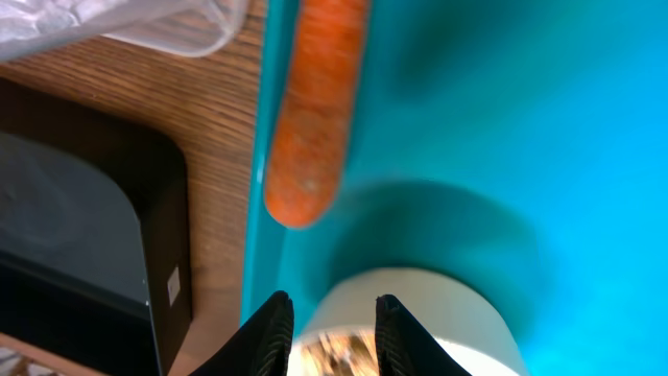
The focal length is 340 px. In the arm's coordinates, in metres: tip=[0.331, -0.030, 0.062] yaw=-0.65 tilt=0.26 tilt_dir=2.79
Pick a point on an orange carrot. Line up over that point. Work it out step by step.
Orange carrot: pixel (313, 115)
Where the gripper would land: (368, 195)
Gap right in the picture ~ -0.017 m
Gap up in the picture ~ 0.042 m
Picture right, in the arm's axes = (cos(yaw), sin(yaw)) = (cos(-0.65), sin(-0.65)) = (0.796, -0.605)
Picture up, in the arm's axes = (-sin(yaw), cos(yaw)) = (0.605, 0.796)
Move = gap right * picture right + gap up * picture up = -0.017 * (0.796, -0.605) + 0.042 * (0.605, 0.796) = (0.012, 0.044) m
Goal = tip + move = (0.331, -0.030) + (0.012, 0.044) = (0.343, 0.014) m
Distance to move = sqrt(0.012**2 + 0.044**2) = 0.046 m
Lined up before moving (within 0.02 m)? 0.046 >= 0.02, so no
